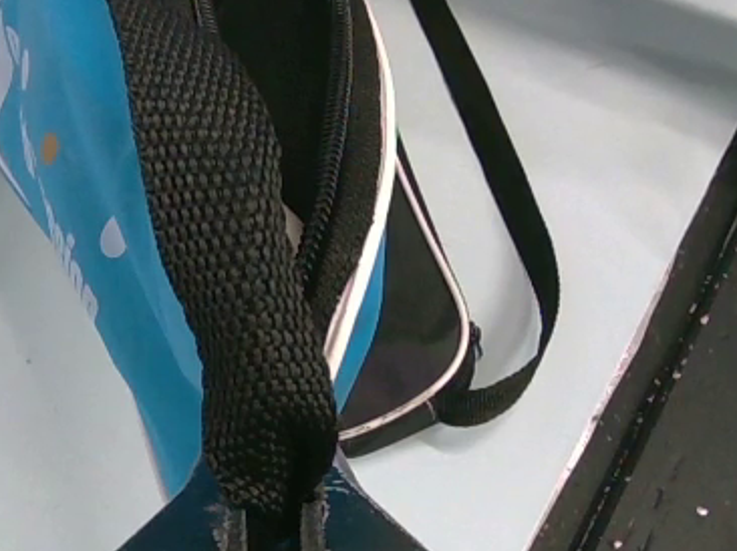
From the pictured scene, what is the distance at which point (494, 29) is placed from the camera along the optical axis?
1.566 ft

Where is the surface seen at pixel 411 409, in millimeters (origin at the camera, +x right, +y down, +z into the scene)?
(17, 54, 315)

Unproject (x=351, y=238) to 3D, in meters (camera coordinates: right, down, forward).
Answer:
(-0.003, -0.006, 0.129)

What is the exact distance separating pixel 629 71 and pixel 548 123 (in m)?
0.061

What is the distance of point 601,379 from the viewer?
1.181 feet

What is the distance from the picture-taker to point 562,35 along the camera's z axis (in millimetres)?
476

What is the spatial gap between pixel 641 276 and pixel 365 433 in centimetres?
16.3

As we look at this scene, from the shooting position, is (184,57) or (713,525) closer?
(184,57)

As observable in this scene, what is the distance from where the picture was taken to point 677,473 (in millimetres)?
332

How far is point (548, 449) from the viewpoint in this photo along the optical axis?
341 millimetres

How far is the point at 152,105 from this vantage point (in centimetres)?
11.1

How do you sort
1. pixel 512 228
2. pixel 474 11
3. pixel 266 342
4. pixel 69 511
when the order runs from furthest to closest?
pixel 474 11 → pixel 512 228 → pixel 69 511 → pixel 266 342

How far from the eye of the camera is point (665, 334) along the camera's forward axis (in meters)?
0.374

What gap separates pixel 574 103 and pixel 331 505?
38.7 centimetres

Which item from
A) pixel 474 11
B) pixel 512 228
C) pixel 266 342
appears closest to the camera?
pixel 266 342

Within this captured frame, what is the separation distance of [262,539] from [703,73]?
1.460 ft

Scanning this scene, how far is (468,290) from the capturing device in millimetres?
381

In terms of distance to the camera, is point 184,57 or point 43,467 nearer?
point 184,57

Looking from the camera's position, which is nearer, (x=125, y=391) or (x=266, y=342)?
(x=266, y=342)

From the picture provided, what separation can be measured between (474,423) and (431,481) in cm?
3.1

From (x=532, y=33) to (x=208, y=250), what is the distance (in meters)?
0.412

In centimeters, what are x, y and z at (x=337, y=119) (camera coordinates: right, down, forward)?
(-0.6, -2.8, 14.5)

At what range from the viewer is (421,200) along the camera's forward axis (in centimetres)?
38.0
